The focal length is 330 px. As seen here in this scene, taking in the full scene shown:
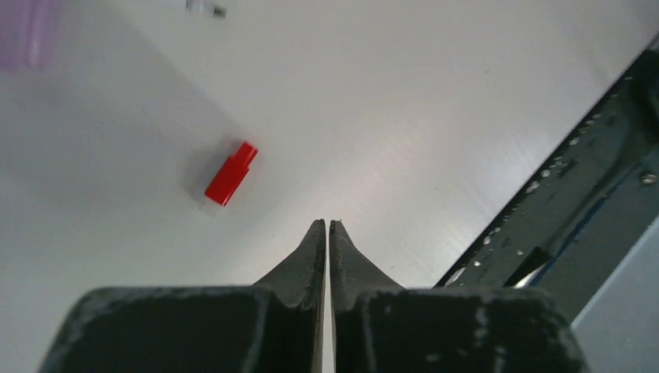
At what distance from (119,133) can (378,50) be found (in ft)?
0.47

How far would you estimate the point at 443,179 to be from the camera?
8.55 inches

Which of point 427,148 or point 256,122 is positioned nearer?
point 256,122

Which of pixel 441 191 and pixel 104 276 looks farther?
pixel 441 191

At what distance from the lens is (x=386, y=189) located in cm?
20.6

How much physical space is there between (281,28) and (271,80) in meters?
0.03

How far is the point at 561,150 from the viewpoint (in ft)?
0.80

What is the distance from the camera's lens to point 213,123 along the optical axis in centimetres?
17.0

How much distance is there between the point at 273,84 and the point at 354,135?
54 mm

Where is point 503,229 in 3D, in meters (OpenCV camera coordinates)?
(0.124, 0.030, 0.237)

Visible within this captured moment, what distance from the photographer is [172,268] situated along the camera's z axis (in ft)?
0.57

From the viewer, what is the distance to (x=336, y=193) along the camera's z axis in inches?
7.73

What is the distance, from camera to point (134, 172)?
16.3 cm

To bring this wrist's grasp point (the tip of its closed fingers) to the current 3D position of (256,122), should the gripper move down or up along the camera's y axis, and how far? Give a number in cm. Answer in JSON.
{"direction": "up", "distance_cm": 5.2}

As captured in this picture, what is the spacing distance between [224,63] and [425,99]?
11.8 cm

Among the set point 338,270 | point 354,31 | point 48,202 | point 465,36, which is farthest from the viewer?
point 465,36

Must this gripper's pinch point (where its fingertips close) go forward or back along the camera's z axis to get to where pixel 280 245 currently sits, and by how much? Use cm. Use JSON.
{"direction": "forward", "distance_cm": 4.2}

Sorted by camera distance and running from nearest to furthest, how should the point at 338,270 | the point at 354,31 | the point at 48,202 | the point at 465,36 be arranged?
the point at 338,270, the point at 48,202, the point at 354,31, the point at 465,36

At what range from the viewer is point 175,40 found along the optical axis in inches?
6.25

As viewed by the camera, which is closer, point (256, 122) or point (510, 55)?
point (256, 122)

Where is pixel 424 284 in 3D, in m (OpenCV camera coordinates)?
(0.063, 0.065, 0.226)

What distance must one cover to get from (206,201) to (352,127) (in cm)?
9.0

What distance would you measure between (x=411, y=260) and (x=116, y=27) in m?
0.20

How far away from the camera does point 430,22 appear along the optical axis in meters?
0.20

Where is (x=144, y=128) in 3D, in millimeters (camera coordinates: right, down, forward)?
(-90, -29, 161)

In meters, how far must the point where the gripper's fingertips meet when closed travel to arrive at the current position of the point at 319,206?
0.05

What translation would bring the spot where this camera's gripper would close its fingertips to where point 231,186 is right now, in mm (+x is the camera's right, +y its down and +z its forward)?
(-49, -18, 20)
